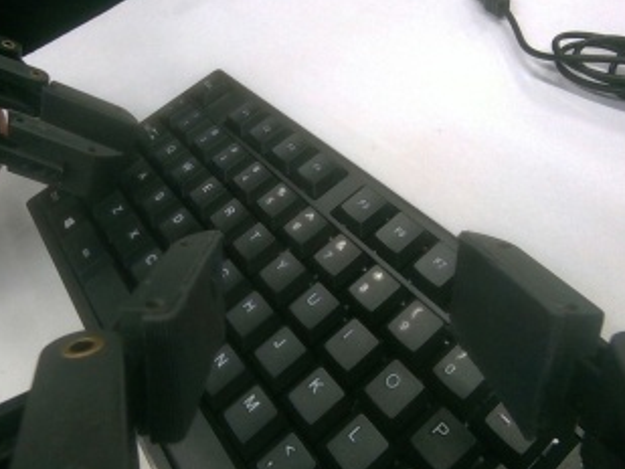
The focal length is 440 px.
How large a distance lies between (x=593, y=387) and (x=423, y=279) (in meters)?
0.08

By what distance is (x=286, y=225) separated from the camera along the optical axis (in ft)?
0.57

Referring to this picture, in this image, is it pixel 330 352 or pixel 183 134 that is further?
pixel 183 134

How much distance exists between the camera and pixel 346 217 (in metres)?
0.17

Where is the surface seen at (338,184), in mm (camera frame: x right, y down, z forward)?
(11, -21, 184)

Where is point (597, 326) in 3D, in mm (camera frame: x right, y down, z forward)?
(44, 14, 69)

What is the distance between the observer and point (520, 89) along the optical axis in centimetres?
22.4

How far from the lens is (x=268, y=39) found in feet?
0.96

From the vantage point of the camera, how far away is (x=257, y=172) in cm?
19.3

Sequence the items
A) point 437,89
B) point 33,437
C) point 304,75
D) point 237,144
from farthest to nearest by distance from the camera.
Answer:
point 304,75, point 437,89, point 237,144, point 33,437

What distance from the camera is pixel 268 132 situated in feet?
0.68

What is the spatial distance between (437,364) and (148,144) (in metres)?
0.17

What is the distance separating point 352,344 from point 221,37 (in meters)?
0.25

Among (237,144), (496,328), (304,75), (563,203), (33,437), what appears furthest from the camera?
(304,75)

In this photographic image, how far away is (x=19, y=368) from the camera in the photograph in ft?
0.60

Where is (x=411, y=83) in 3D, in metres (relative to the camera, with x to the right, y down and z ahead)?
(0.054, -0.082, 0.241)

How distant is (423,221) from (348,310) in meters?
0.04

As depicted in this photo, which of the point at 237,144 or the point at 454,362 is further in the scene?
the point at 237,144

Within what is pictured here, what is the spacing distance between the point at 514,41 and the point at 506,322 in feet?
0.72

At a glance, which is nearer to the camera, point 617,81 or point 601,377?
point 601,377

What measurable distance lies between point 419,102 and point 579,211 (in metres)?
0.10

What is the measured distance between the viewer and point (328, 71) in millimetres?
261

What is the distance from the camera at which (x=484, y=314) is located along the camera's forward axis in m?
0.09
